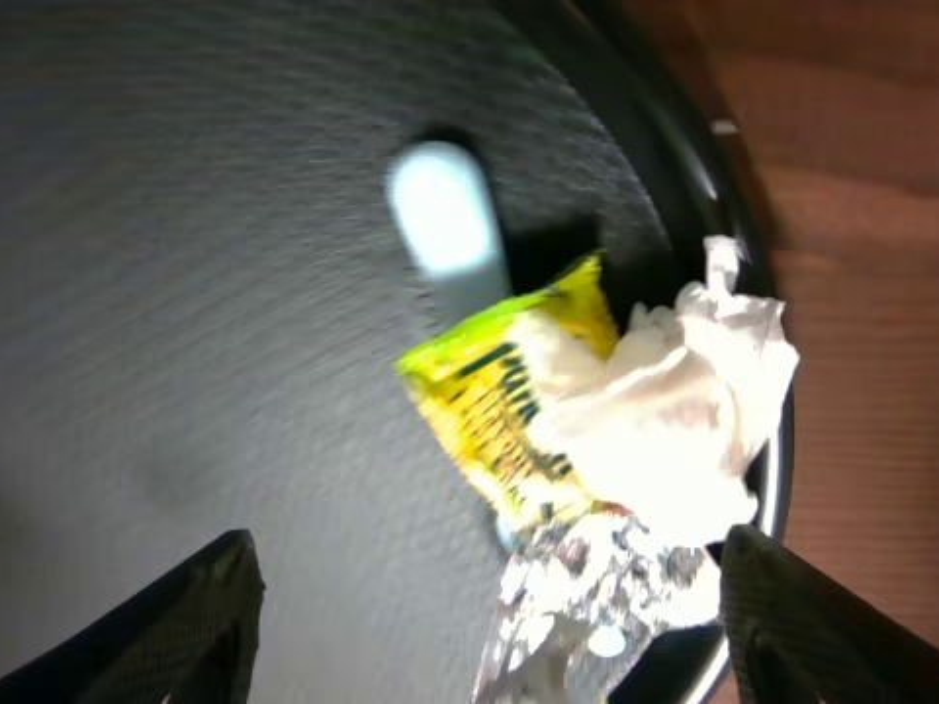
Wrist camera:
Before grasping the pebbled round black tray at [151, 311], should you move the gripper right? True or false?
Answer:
false
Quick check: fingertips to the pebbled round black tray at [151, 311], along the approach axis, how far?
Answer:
Around 9.3 centimeters to go.
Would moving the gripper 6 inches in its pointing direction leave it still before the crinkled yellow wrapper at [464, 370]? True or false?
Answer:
false
